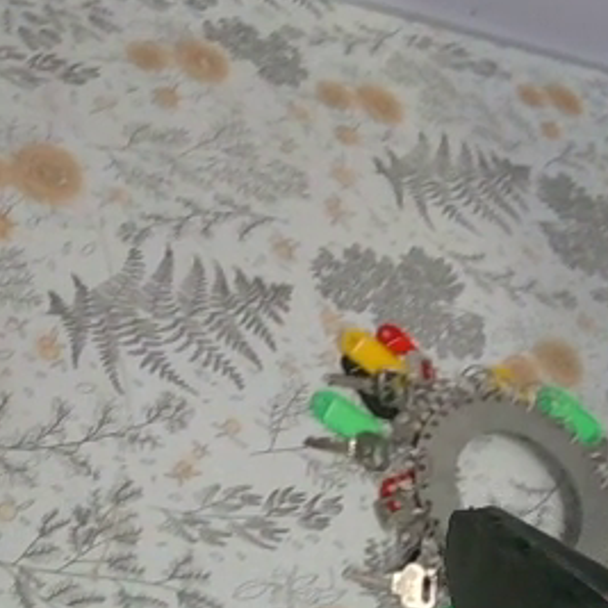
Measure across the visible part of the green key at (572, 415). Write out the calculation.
Real size ≈ 5.3 cm
Edges: (538, 389), (601, 438)
Size in the image = √((601 - 538)² + (438 - 389)²) = 80 px
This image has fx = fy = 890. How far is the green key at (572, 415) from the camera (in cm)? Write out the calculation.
Depth = focal length × real size / size in the image = 890 × 5.3 / 80 = 59.0 cm
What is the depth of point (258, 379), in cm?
51.0
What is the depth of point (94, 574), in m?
0.42
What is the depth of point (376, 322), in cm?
56.5
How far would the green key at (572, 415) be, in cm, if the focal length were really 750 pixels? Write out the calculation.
Depth = focal length × real size / size in the image = 750 × 5.3 / 80 = 49.7 cm
